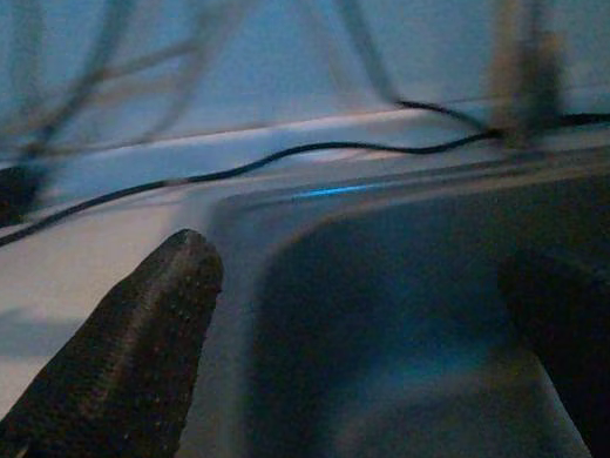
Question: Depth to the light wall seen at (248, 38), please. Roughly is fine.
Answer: Depth: 36 centimetres.

